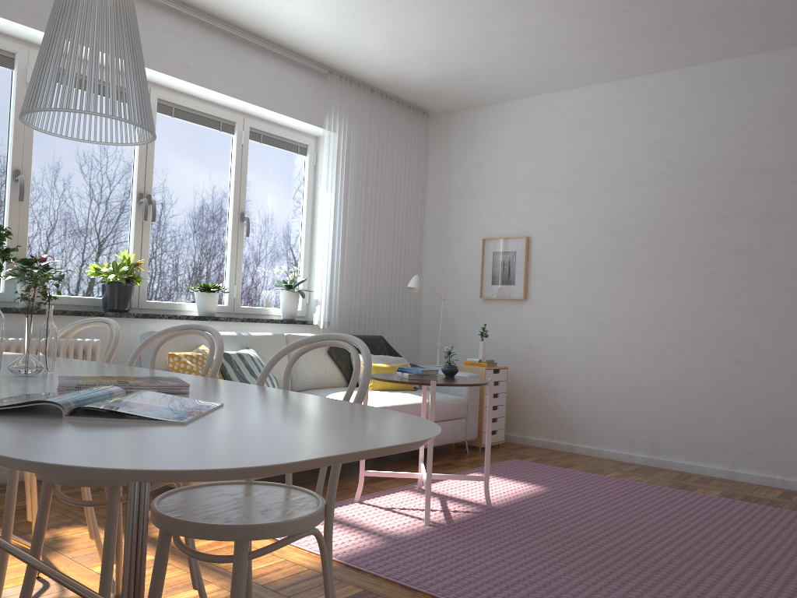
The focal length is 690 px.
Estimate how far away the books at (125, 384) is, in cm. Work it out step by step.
Edges: (58, 384), (189, 385)
True size ≈ 30.4 cm
Apparent size = √((189 − 58)² + (385 − 384)²) = 131 px
Depth = focal length × true size ÷ apparent size = 690 × 30.4 ÷ 131 = 160.1 cm
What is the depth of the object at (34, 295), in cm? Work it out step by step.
Edges: (33, 255), (37, 374)
True size ≈ 33.2 cm
Apparent size = √((37 − 33)² + (374 − 255)²) = 119 px
Depth = focal length × true size ÷ apparent size = 690 × 33.2 ÷ 119 = 192.5 cm
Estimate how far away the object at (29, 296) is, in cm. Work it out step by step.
Edges: (24, 258), (25, 376)
True size ≈ 30.2 cm
Apparent size = √((25 − 24)² + (376 − 258)²) = 118 px
Depth = focal length × true size ÷ apparent size = 690 × 30.2 ÷ 118 = 176.6 cm
